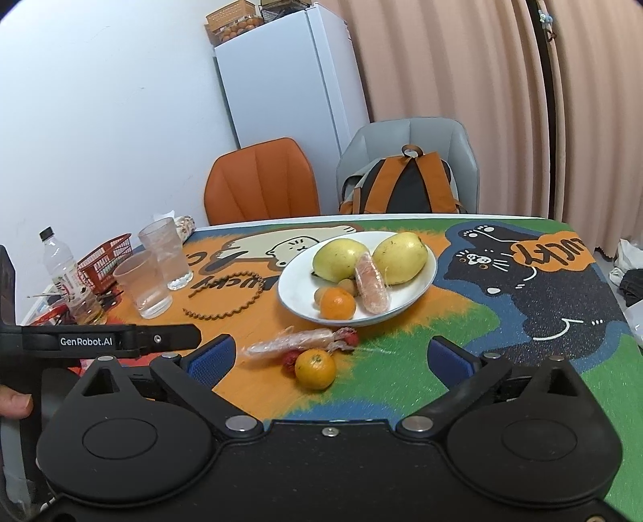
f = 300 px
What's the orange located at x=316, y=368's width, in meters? 0.04 meters
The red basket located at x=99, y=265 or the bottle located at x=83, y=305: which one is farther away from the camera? the red basket
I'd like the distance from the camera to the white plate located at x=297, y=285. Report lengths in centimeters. 41 centimeters
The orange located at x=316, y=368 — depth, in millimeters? 266 millimeters
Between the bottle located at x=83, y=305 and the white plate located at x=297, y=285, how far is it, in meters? 0.43 meters
